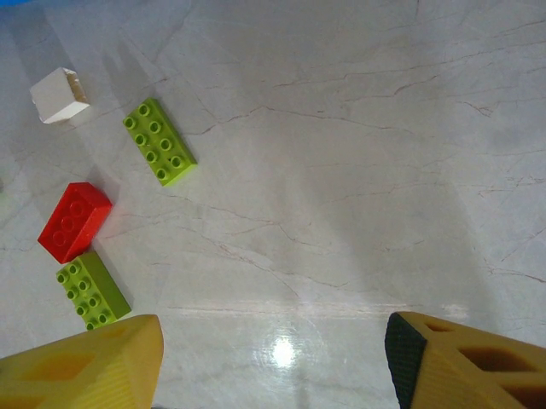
I'm curious how long the loose green brick seen at (x=159, y=141) is. Reply in plain English.
Roughly 6.2 centimeters at its longest.
Give me a length estimate for the red brick seen at (x=73, y=221). Reply in plain English.
Approximately 6.8 centimeters.
Give me the width of the cream block, please. Reply in plain English.
Roughly 4.1 centimeters.
Width of the loose green brick seen at (x=159, y=141) greater than 2 centimeters?
yes
